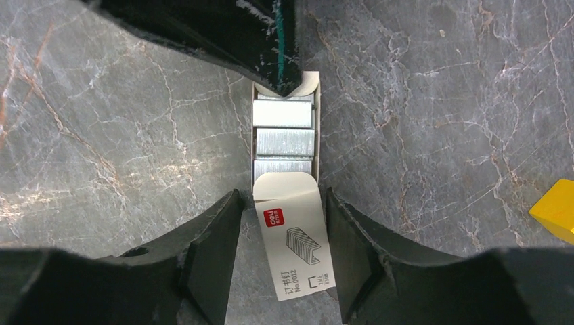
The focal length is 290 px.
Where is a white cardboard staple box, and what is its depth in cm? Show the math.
Pixel: (285, 191)
Opposite edges: (263, 239), (325, 225)
Size in the image = sqrt((325 - 263)^2 + (239 - 225)^2) = 64 px
Real size ≈ 2.9 cm
Distance = focal length * real size / size in the image = 290 * 2.9 / 64 = 13.1 cm
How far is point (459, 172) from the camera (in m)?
0.157
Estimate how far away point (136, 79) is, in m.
0.140
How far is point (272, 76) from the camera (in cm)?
11.8
